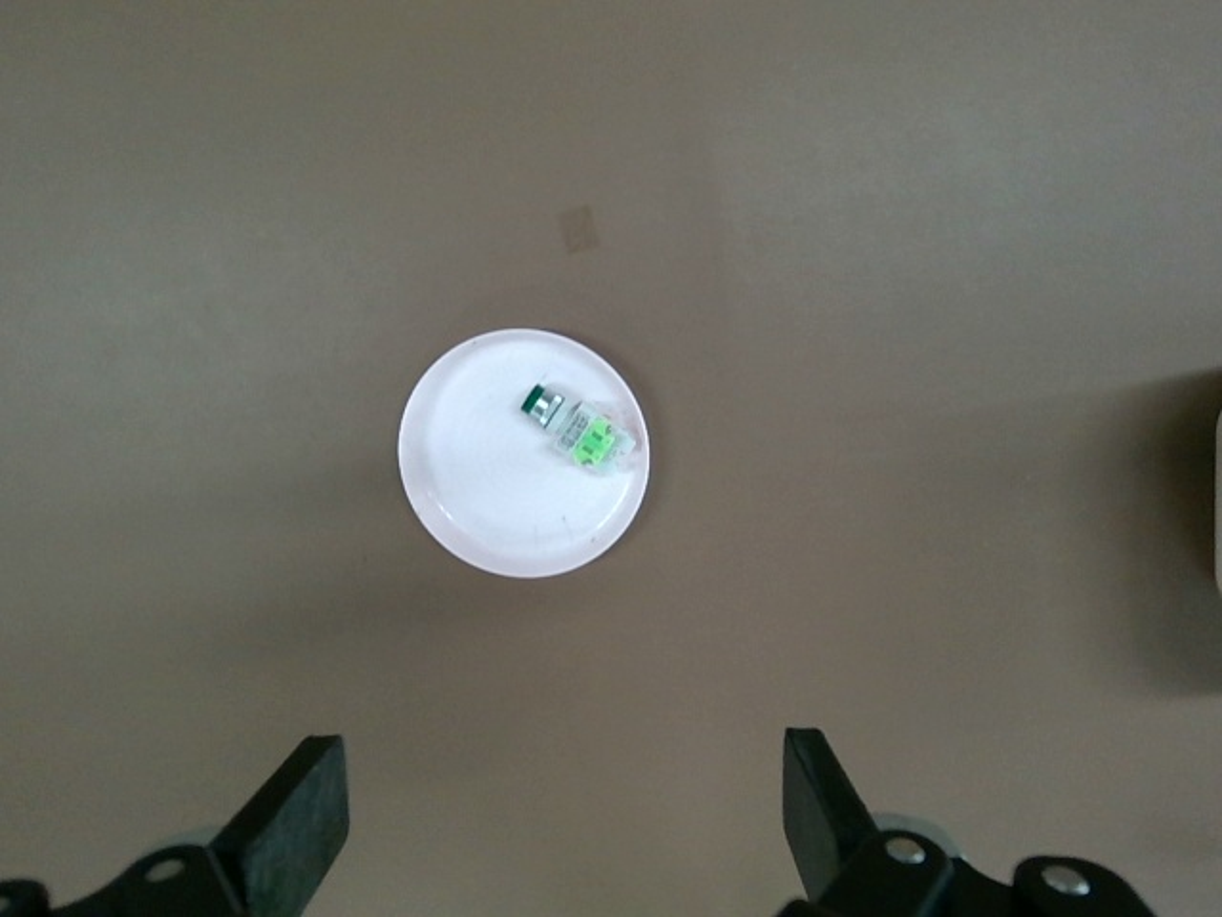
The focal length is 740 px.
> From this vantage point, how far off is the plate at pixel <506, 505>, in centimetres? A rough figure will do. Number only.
57
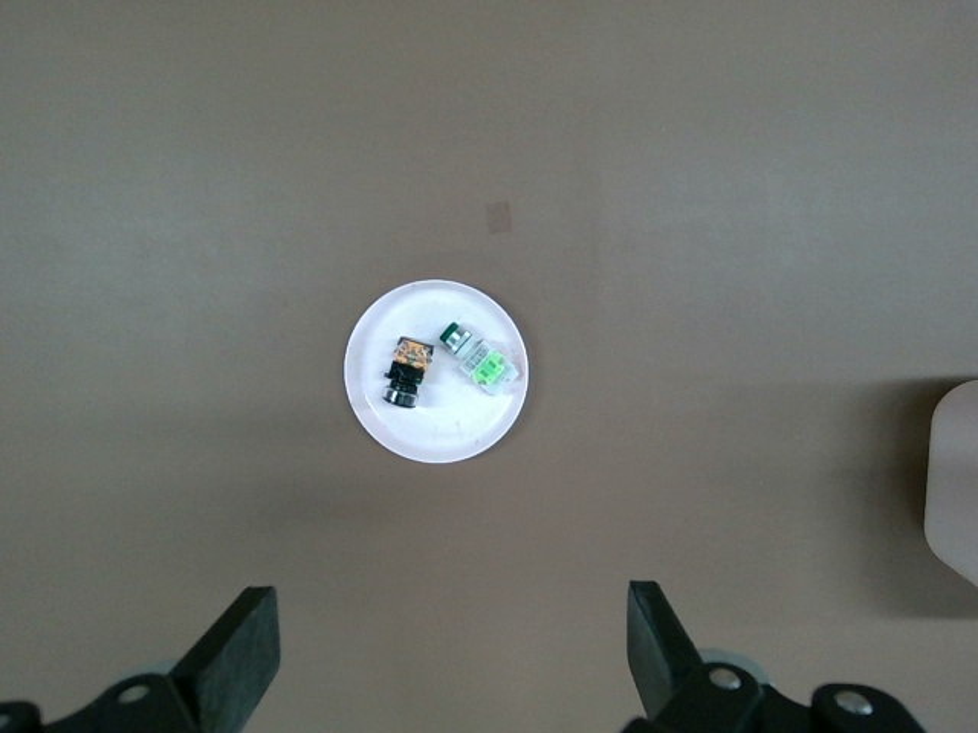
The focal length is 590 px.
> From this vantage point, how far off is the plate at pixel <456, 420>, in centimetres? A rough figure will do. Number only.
62
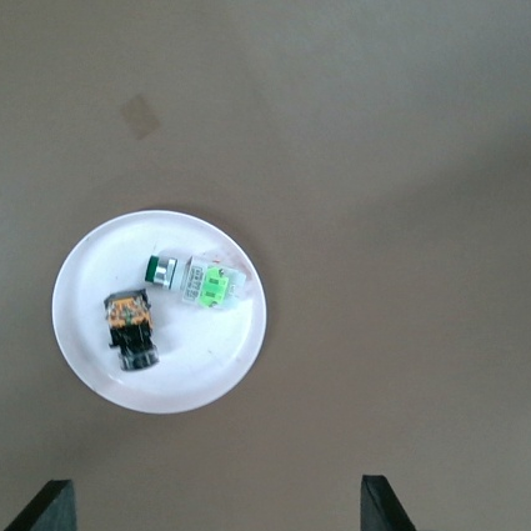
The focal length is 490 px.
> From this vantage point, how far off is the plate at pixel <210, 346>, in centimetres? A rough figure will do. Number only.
45
